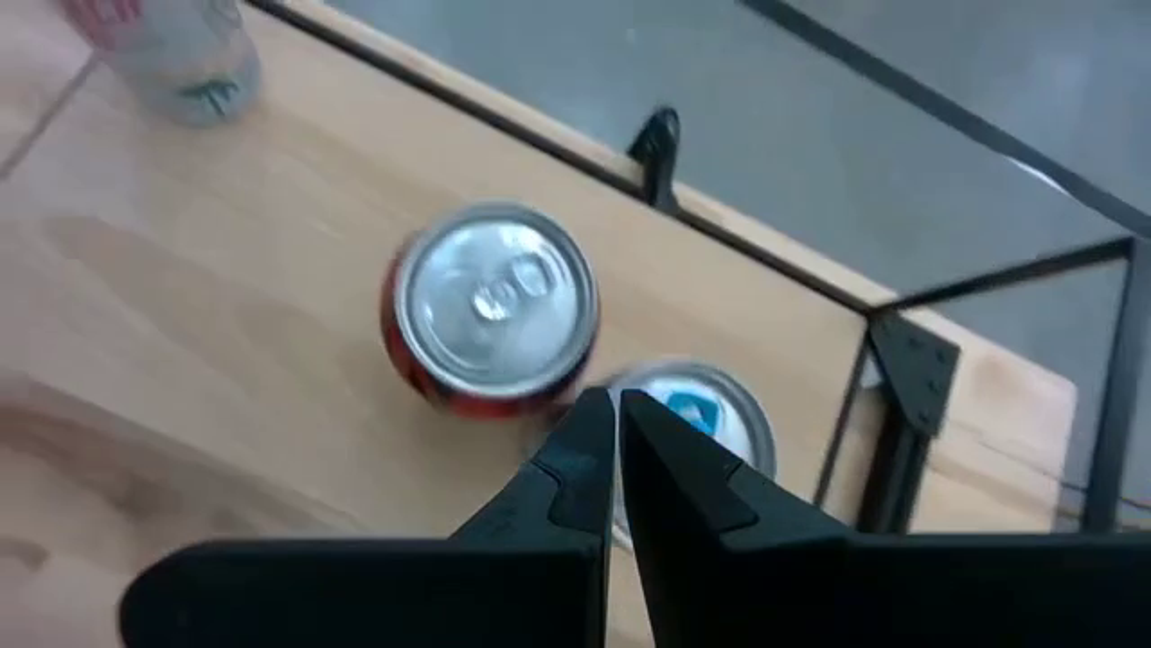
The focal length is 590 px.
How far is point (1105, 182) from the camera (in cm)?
154.6
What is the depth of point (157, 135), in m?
0.266
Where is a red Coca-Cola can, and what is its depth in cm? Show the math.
Position in the image: (490, 303)
Opposite edges: (380, 310), (597, 310)
Span in the image = 597 - 380 = 217 px
True span ≈ 5.9 cm
Distance = focal length · true span / span in the image = 590 · 5.9 / 217 = 16.0 cm
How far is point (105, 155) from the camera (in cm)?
26.0
